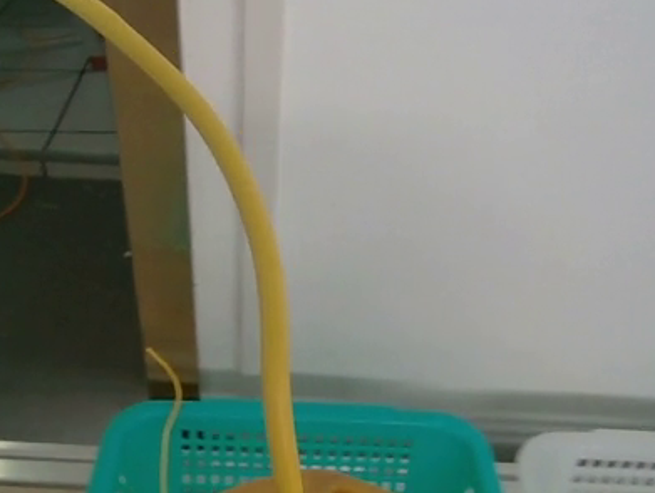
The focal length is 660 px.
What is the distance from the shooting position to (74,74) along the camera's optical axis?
2.70 meters

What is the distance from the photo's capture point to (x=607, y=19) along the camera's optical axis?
1.302 feet

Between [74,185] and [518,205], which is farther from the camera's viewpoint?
[74,185]

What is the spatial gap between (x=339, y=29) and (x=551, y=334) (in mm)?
313

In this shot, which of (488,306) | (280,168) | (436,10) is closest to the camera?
(436,10)

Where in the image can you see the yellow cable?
[255, 243]

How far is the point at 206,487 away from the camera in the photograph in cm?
47.8

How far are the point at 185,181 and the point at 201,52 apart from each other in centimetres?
9.4

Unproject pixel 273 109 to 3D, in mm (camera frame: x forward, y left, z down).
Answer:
(435, 36, -90)

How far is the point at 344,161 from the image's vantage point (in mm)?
457

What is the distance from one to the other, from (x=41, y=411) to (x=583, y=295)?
1.36 m

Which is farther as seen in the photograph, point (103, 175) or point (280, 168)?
point (103, 175)

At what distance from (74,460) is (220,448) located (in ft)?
0.52

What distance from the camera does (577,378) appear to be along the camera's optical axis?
0.59 metres

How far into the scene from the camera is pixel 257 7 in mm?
394

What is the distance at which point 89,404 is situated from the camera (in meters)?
1.53

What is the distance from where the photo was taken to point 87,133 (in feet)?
7.64

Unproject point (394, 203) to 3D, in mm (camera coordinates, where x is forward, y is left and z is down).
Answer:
(478, -48, -31)
